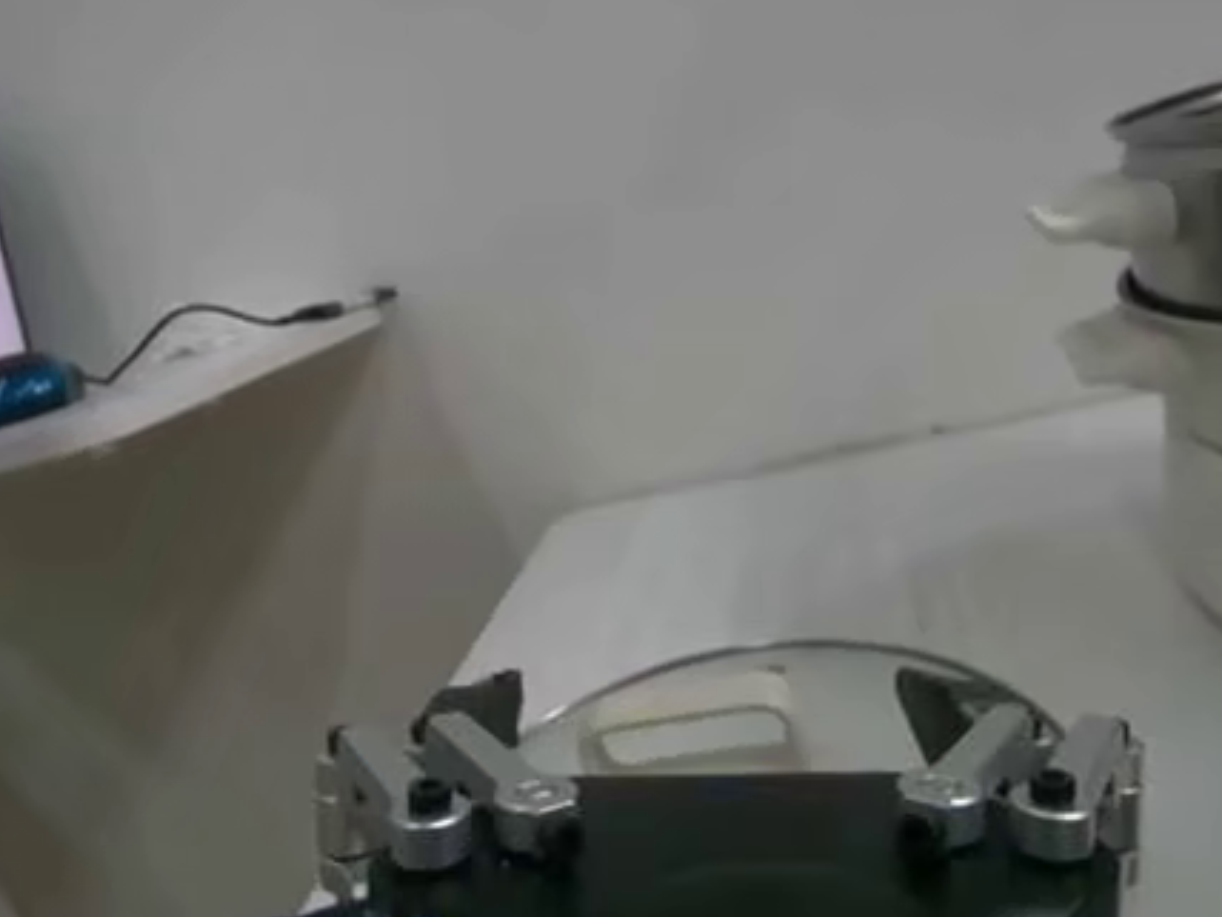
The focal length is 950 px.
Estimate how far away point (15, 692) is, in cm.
94.2
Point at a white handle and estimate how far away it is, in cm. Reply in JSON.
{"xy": [1114, 209], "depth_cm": 36.0}
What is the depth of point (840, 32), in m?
0.668
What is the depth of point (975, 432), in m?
0.738
